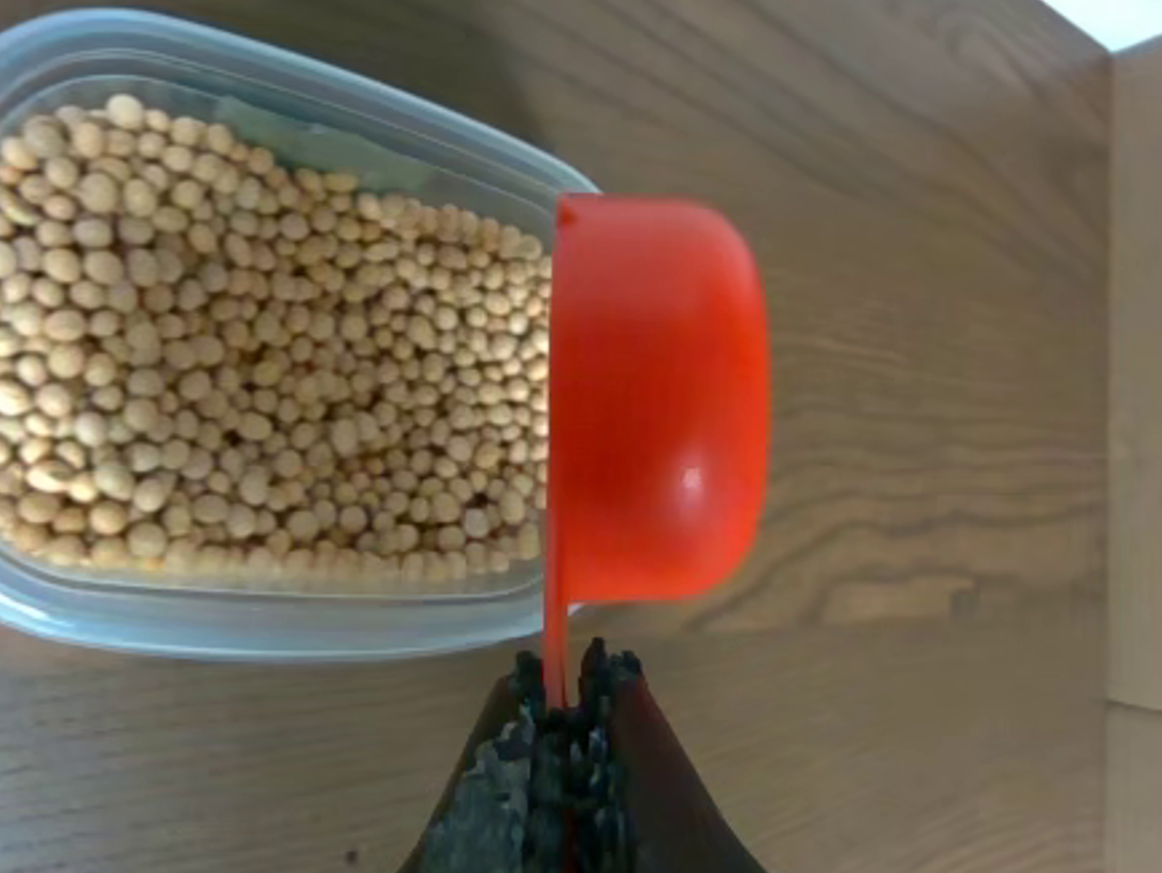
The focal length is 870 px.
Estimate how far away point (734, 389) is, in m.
0.10
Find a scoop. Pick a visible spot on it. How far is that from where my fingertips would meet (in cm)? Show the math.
Where the fingertips would meet: pixel (541, 748), depth ≈ 9.5 cm
Scoop: pixel (662, 357), depth ≈ 9.5 cm
Forward = object depth - fingertip depth = 9.5 - 9.5 = 0.0 cm
Right of the fingertips ≈ 1.3 cm
Down from the fingertips ≈ -4.3 cm
Straight-line distance = sqrt(forward^2 + right^2 + down^2) = sqrt(0.0^2 + 1.3^2 + (-4.3)^2) = 4.5 cm
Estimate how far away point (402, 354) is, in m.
0.21
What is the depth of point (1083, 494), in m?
0.53
